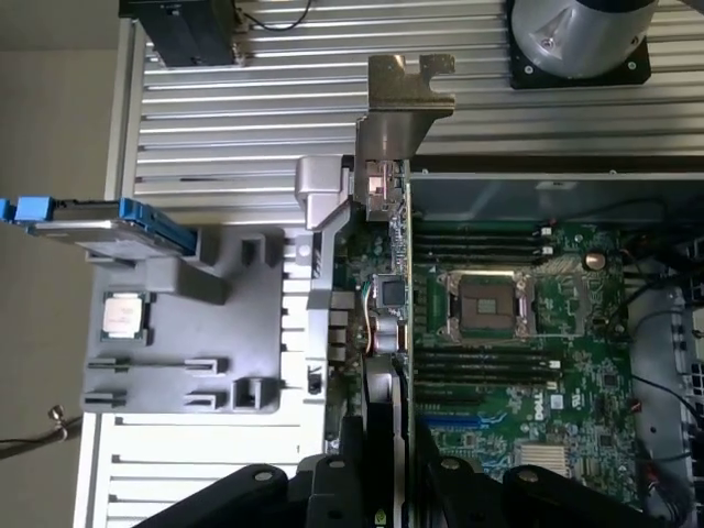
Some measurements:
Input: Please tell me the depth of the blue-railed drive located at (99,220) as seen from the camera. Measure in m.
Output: Approximately 0.349 metres.
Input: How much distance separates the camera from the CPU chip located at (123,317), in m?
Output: The camera is 0.471 metres from the CPU chip located at (123,317).
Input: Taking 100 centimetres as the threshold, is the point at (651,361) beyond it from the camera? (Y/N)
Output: N
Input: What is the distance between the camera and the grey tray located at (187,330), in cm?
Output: 48.1 centimetres.
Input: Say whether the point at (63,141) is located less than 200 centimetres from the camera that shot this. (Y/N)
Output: Y
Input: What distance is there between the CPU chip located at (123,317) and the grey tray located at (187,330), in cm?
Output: My estimate is 6.9 centimetres.
